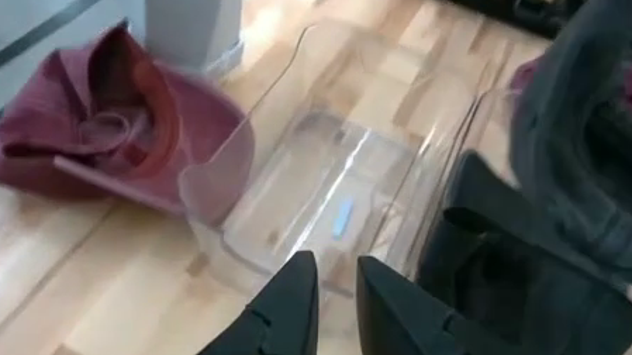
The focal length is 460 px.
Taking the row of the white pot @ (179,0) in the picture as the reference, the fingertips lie below it.
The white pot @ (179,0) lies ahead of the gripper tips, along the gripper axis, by 36.8 centimetres.
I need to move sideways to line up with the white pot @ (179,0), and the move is 12.6 centimetres left.
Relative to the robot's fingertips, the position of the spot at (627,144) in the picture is higher.
